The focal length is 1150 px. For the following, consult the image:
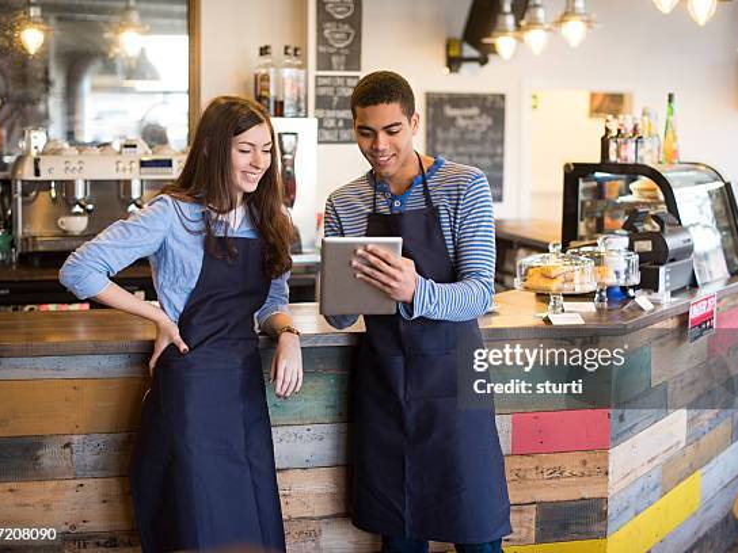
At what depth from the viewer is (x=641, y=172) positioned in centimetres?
416

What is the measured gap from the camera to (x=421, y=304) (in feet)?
8.58

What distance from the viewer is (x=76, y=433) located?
2878 millimetres

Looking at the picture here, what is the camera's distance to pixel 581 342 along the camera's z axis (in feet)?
10.7

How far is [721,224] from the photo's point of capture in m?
4.45

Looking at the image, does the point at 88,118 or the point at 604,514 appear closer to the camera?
the point at 604,514

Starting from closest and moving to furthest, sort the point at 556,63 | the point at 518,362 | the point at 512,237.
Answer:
the point at 518,362 → the point at 512,237 → the point at 556,63

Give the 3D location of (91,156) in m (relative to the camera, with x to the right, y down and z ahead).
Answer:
(-1.43, -0.62, 5.97)

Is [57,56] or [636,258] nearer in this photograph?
[636,258]

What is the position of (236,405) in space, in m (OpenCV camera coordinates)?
(-0.31, 0.30, 2.68)

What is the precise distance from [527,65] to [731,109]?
1.85 metres

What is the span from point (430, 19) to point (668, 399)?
15.6 feet

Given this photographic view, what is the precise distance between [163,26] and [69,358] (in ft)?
15.5

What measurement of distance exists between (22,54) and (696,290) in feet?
14.9

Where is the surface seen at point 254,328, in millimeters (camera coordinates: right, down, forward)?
(-275, 125, 2769)

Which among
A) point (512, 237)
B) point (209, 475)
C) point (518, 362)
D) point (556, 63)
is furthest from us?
point (556, 63)

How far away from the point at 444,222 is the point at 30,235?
148 inches

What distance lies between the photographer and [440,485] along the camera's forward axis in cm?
285

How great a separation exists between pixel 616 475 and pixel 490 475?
635 millimetres

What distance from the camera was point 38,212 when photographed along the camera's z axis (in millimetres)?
6029

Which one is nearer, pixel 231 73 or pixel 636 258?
pixel 636 258

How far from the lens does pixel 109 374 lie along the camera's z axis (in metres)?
2.87

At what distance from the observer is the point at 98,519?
9.54 ft
